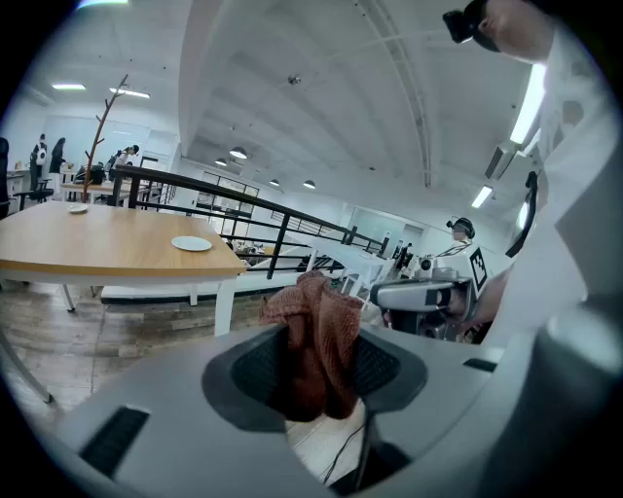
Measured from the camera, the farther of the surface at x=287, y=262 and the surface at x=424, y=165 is the surface at x=424, y=165.
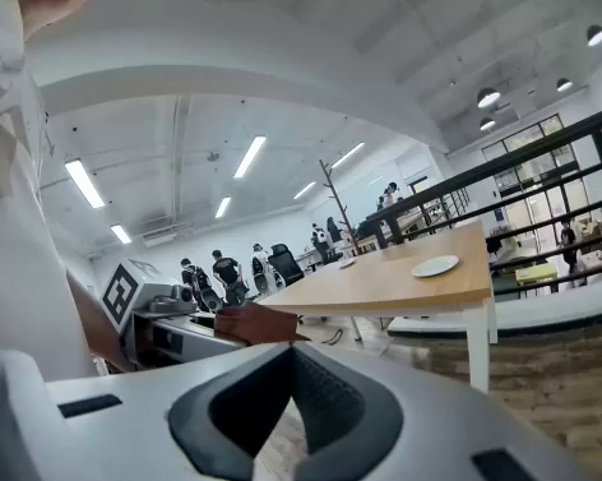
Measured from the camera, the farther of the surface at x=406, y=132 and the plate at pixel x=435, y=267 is the surface at x=406, y=132.
